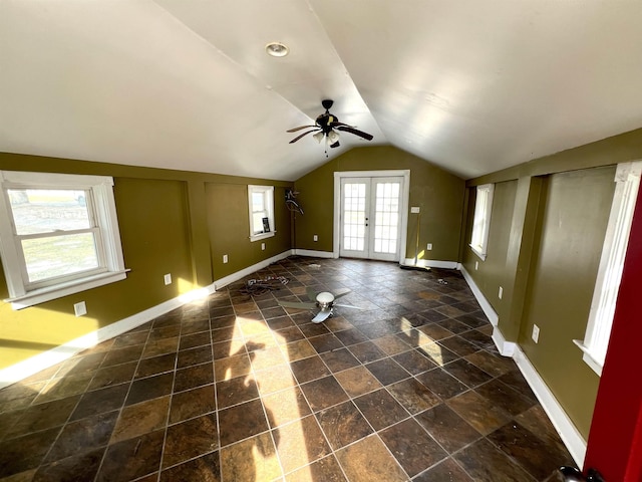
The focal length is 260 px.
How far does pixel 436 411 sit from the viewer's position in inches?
74.3

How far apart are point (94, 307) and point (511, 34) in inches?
154

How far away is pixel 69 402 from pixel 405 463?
2.50 meters

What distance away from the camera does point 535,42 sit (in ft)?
3.30

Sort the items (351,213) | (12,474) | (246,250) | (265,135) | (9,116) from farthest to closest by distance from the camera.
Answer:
(351,213), (246,250), (265,135), (9,116), (12,474)

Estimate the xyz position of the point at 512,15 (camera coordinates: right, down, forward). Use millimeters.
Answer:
(699, -823, 935)

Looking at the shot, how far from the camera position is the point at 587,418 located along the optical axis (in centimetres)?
149

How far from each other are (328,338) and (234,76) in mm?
2719

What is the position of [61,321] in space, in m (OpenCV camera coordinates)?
(-2.50, 0.78, 2.46)

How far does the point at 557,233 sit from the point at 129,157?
13.5 feet

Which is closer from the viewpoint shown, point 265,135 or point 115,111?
point 115,111

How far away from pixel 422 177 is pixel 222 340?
189 inches

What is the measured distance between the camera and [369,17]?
1.27 meters

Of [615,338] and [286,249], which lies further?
[286,249]

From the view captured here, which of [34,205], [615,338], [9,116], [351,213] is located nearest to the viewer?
[615,338]

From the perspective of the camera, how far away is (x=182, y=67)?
1979mm

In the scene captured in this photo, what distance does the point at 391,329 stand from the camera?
2.99 m

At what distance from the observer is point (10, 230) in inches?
83.2

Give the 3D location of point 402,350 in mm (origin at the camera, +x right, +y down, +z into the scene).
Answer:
(832, 1118, 2602)

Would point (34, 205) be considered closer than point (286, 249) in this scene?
Yes

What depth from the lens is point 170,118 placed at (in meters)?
2.46

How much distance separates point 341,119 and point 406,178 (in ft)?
7.80

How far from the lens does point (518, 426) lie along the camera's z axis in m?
1.76
